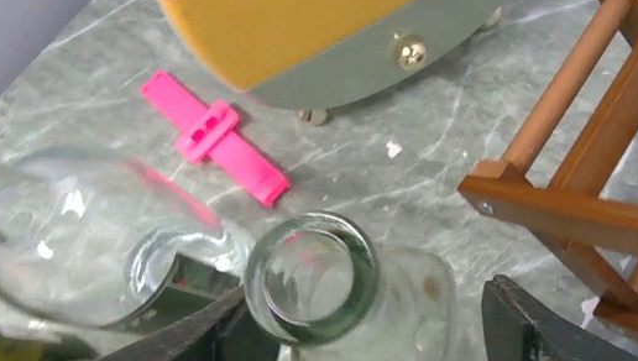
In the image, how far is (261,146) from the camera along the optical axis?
1.420ft

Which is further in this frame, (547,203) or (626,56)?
(626,56)

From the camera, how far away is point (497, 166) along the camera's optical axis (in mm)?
206

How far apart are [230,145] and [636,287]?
0.989 ft

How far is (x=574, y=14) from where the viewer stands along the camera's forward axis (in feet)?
1.32

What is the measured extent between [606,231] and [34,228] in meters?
0.24

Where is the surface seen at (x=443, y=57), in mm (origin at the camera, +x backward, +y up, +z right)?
(-418, 96, 98)

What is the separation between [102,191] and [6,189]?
0.04m

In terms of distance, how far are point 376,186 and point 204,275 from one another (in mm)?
141

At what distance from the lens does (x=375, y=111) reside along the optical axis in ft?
1.37

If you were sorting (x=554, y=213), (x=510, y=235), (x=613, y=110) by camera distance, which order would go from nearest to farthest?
(x=554, y=213), (x=613, y=110), (x=510, y=235)

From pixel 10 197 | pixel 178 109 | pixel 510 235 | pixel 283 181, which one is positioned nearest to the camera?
pixel 10 197

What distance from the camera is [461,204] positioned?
372mm

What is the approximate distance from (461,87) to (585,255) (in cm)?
21.3

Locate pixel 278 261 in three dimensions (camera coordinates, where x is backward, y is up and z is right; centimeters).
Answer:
(-11.6, -1.7, -0.8)

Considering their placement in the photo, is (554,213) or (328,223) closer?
(328,223)

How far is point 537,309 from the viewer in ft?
0.35

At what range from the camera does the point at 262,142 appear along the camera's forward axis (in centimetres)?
43.4

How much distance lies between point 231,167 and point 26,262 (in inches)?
6.99

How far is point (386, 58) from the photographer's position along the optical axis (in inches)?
14.38

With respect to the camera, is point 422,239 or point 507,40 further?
point 507,40

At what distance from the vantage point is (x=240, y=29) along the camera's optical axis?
29.5 centimetres

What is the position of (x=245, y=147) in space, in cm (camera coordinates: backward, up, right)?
(-42.5, 2.4, -5.4)
